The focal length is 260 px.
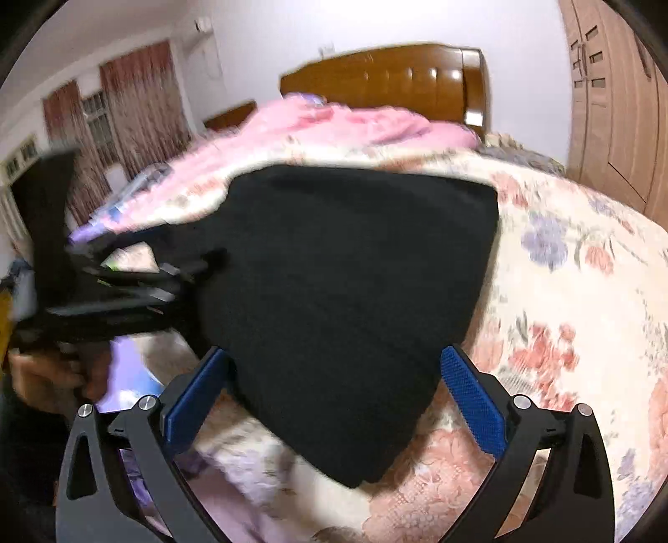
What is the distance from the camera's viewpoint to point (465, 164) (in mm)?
399

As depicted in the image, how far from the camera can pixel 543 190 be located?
29.8cm

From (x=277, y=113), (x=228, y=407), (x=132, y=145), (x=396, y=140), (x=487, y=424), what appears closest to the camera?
(x=487, y=424)

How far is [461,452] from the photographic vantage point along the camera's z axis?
0.348 feet

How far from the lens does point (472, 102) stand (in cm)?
117.5

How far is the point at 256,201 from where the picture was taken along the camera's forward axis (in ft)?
0.774

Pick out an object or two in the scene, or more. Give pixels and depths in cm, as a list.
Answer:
- pants [342, 292]: 14.0 cm

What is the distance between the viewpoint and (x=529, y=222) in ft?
0.796

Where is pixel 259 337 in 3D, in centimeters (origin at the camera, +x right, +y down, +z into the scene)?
(-3.8, 3.0, 12.4)

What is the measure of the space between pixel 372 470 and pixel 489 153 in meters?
1.559

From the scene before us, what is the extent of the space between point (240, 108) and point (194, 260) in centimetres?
332.4

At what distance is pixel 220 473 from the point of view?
0.386ft

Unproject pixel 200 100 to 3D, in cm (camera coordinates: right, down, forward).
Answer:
(-202.4, -265.6, 280.2)

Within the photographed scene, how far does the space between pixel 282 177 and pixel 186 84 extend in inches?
176.64

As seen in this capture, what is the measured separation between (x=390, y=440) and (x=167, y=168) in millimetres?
1262

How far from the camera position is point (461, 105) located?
118.9cm

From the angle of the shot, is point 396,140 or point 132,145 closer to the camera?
point 396,140

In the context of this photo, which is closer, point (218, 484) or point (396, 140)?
point (218, 484)
